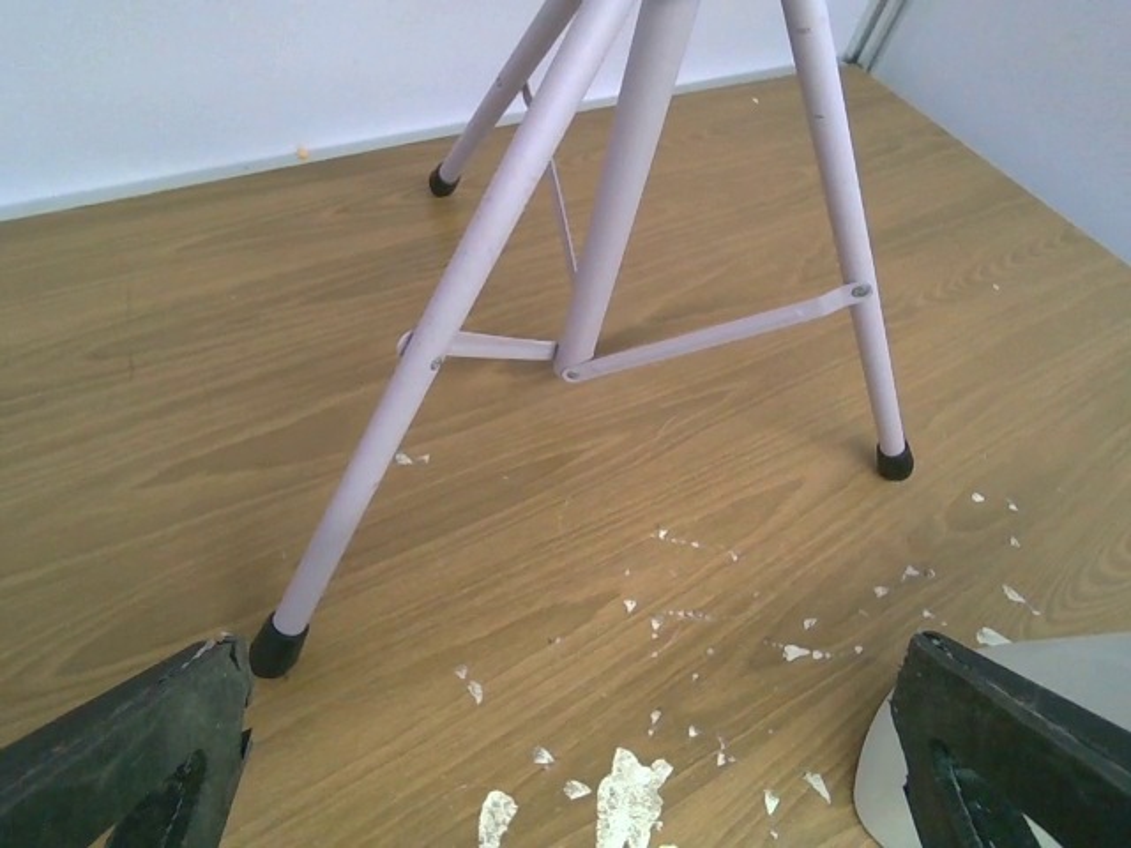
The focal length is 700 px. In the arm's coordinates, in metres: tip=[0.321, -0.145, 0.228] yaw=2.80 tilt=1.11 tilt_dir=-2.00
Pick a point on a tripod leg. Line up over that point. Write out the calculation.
Tripod leg: at (819, 110)
Spot straight below the gripper: below the image
Offset right in the image ≈ 0.094 m
Offset up in the image ≈ 0.208 m
Image right, in the arm's axes = (cos(yaw), sin(yaw)) = (cos(2.80), sin(2.80)) = (-0.942, 0.335)
Image up, in the arm's axes = (-sin(yaw), cos(yaw)) = (-0.335, -0.942)
Move = offset right × image right + offset up × image up = 0.094 × (-0.942, 0.335) + 0.208 × (-0.335, -0.942) = (-0.158, -0.164) m
New position = tip + move = (0.321, -0.145) + (-0.158, -0.164) = (0.163, -0.309) m
Length of the move = √((-0.158)² + (-0.164)²) = 0.228 m
Lined up to begin with (within 0.02 m)? 0.228 ≥ 0.02, so no
